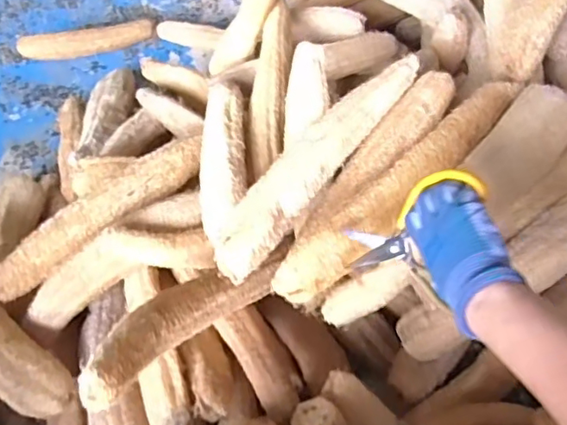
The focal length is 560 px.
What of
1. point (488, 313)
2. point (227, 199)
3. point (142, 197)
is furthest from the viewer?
point (142, 197)

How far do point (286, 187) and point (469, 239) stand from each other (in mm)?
285

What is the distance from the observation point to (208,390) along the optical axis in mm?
739

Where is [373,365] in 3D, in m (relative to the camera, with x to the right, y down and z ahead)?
(0.137, 0.229, 0.868)

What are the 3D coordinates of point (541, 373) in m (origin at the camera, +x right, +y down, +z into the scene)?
(0.175, 0.109, 0.385)

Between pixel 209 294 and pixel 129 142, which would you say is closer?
pixel 209 294

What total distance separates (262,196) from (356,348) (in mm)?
316

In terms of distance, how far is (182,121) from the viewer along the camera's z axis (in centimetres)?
104.7

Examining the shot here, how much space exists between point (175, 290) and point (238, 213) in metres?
0.121

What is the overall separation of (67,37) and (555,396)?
1.439 meters

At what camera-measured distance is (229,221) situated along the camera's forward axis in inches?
29.02

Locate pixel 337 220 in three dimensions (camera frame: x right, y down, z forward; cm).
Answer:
(6.5, 0.8, 66.4)

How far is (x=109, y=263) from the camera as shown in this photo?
2.667 ft

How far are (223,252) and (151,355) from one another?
0.147 meters

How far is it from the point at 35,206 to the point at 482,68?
82.2 centimetres

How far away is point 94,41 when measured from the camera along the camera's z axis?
148.4cm

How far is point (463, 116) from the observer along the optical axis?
2.473 feet

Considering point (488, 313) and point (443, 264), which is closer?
point (488, 313)

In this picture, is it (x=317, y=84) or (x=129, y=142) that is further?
(x=129, y=142)

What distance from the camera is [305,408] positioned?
0.717m

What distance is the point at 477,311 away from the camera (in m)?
0.445

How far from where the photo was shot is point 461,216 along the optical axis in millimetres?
489

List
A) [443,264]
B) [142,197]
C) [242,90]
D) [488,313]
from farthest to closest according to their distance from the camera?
[242,90] > [142,197] > [443,264] > [488,313]
